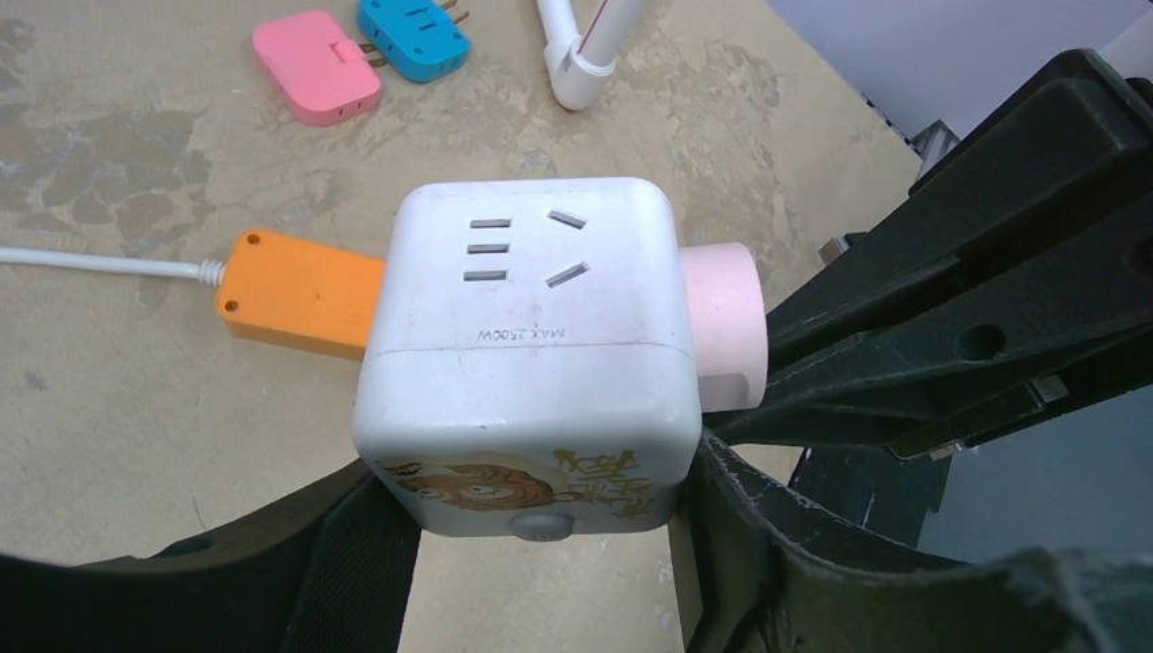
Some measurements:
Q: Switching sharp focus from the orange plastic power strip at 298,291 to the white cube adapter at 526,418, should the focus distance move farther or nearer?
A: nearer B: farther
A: A: nearer
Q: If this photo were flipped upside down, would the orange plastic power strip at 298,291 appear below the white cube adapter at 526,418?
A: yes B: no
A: A: yes
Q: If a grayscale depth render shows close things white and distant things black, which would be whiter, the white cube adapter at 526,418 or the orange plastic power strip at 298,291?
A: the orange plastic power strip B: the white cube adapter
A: B: the white cube adapter
